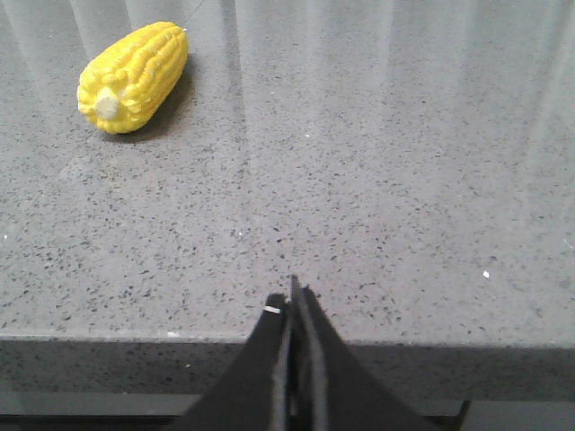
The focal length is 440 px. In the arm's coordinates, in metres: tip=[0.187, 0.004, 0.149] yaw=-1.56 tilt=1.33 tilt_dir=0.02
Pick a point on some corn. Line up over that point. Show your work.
Corn: pixel (135, 76)
Where the gripper would land: (303, 418)
Offset right in the image ≈ -0.096 m
Offset up in the image ≈ 0.196 m
Image right, in the arm's axes = (cos(yaw), sin(yaw)) = (cos(-1.56), sin(-1.56)) = (0.011, -1.000)
Image up, in the arm's axes = (-sin(yaw), cos(yaw)) = (1.000, 0.011)
Move = offset right × image right + offset up × image up = -0.096 × (0.011, -1.000) + 0.196 × (1.000, 0.011) = (0.195, 0.098) m
Goal = tip + move = (0.187, 0.004) + (0.195, 0.098) = (0.382, 0.102) m
Length of the move = √(0.195² + 0.098²) = 0.218 m
Already lined up (within 0.02 m)? 0.218 ≥ 0.02, so no
